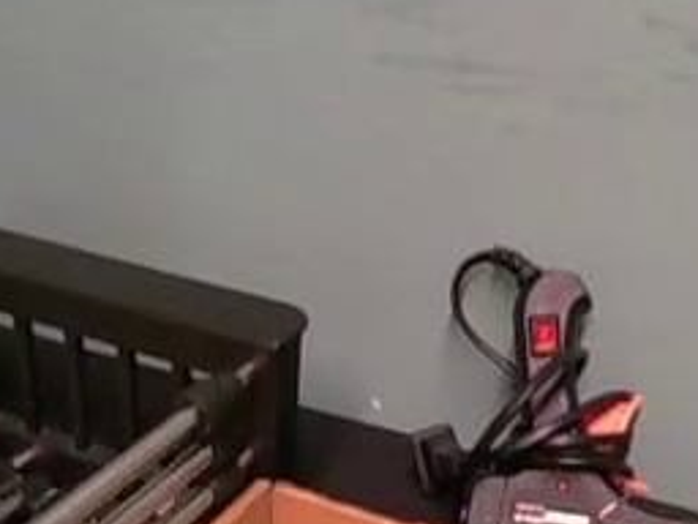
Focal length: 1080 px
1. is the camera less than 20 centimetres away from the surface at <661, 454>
no
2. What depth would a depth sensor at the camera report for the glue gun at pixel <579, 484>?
36.8 centimetres
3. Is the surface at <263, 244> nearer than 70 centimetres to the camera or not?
yes
